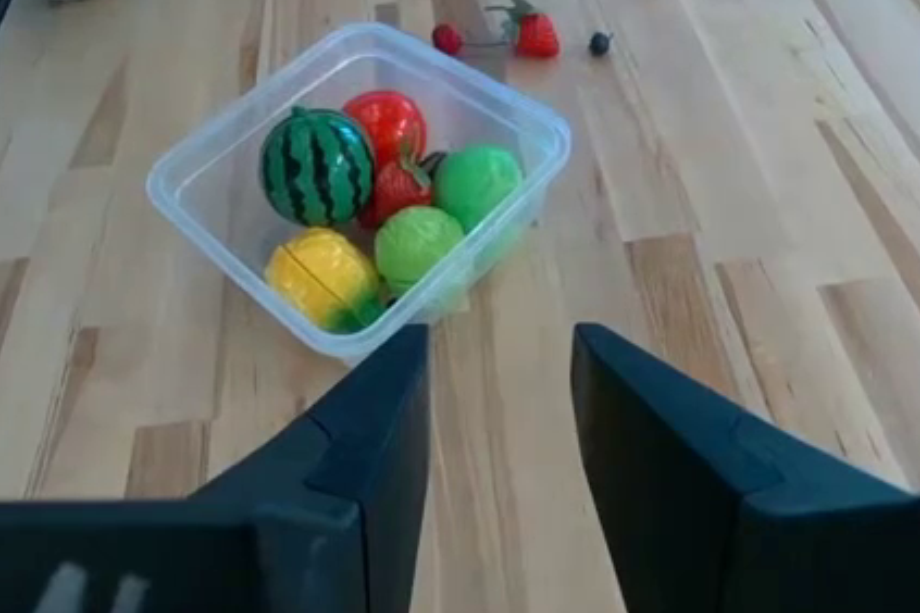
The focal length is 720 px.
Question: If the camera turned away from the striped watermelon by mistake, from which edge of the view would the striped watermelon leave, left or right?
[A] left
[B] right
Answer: [A] left

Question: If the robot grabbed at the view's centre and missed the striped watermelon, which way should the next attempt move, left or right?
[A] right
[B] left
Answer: [B] left

